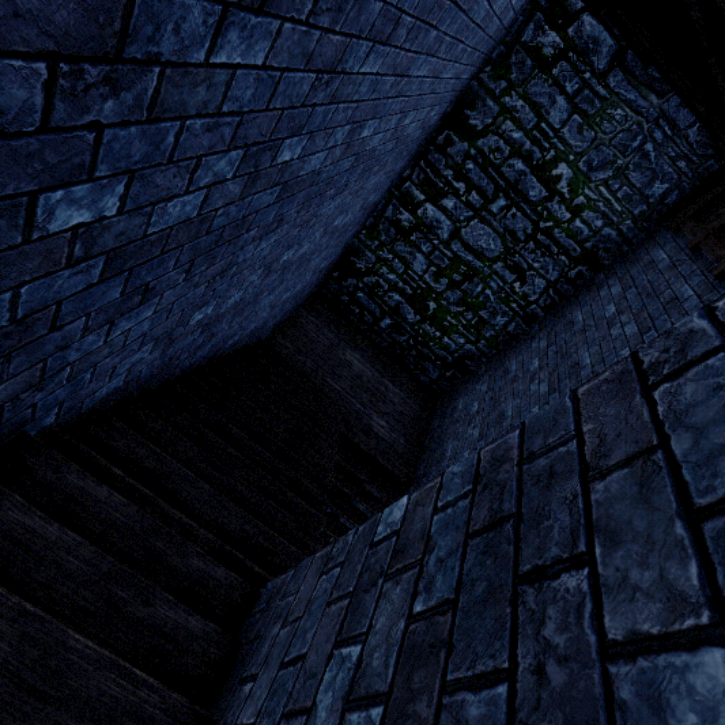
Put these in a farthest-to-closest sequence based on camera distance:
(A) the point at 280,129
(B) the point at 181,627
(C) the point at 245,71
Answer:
(A) the point at 280,129
(B) the point at 181,627
(C) the point at 245,71

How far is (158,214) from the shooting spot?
1.92 metres

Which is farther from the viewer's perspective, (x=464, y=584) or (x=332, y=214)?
(x=332, y=214)

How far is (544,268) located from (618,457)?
27.7ft

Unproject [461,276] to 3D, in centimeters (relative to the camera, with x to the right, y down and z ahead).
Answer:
(210, -177, 913)

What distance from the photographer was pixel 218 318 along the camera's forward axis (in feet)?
13.7

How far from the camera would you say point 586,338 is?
6.79 metres

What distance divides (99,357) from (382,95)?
2812 millimetres

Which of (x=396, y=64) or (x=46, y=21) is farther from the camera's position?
(x=396, y=64)

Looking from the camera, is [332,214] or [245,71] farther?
[332,214]

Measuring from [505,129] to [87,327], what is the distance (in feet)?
25.2

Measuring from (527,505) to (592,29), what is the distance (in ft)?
27.1

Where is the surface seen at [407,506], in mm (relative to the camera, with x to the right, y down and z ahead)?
(175, 555, 1626)

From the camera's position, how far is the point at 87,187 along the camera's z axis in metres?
1.44

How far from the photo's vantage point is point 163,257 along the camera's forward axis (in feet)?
7.42

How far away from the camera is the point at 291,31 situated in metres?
1.80

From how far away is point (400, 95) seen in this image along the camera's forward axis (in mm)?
4020

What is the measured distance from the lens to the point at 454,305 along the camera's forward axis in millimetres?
9492

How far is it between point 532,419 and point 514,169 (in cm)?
778

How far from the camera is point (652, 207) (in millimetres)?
7427

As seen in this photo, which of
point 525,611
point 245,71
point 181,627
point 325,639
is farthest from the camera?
point 181,627

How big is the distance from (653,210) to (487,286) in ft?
10.1

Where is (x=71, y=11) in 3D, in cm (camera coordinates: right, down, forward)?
(-62, -75, 102)
